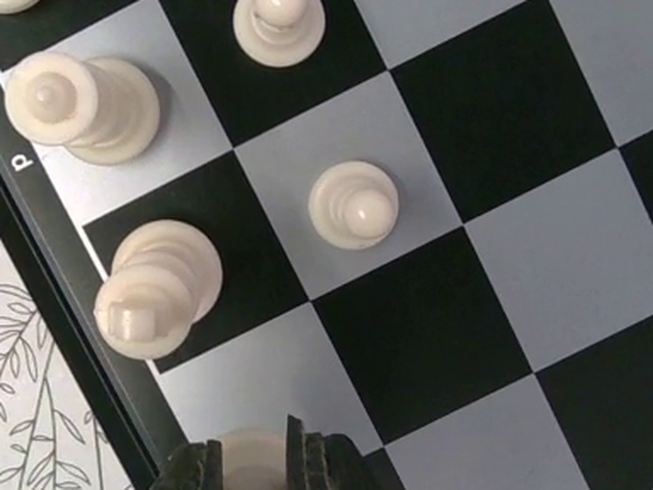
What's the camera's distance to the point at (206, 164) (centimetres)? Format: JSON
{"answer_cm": 13.3}
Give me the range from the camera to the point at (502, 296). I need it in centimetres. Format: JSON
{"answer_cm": 14.1}
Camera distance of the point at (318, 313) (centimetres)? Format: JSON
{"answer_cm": 13.8}
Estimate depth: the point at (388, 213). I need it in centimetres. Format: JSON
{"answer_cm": 11.4}
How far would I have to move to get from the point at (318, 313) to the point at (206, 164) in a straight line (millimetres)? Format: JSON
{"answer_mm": 35}
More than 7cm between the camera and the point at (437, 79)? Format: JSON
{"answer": true}
